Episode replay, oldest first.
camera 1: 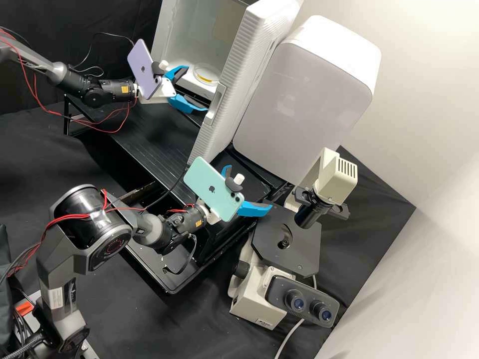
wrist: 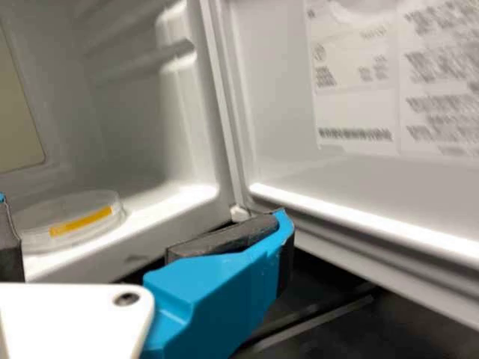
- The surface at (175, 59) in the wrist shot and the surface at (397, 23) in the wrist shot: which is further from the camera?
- the surface at (175, 59) in the wrist shot
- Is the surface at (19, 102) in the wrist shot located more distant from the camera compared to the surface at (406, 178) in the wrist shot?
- yes
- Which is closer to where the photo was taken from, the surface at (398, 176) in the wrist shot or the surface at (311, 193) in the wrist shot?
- the surface at (398, 176) in the wrist shot
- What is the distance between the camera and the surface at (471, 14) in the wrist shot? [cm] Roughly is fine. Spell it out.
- thirteen centimetres
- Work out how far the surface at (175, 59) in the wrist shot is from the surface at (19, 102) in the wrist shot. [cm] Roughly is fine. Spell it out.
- twenty-six centimetres
